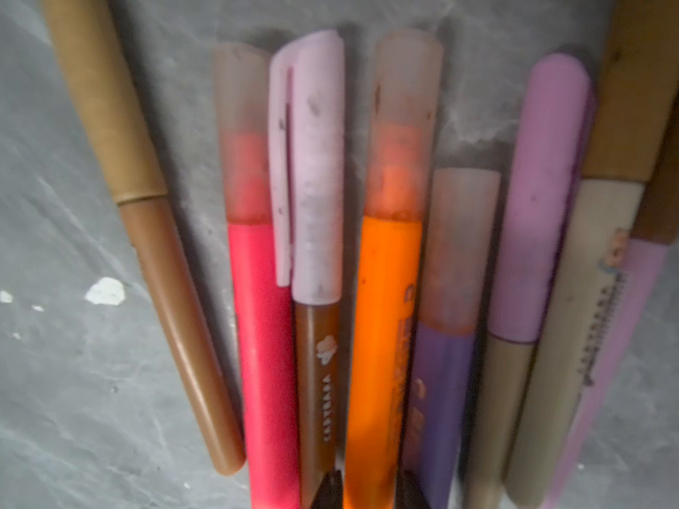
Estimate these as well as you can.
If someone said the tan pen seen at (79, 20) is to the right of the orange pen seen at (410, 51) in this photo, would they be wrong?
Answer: Yes
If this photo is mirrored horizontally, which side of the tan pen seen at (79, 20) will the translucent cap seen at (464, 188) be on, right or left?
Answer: Left
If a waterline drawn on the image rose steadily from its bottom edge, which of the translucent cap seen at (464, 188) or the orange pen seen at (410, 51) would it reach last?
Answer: The orange pen
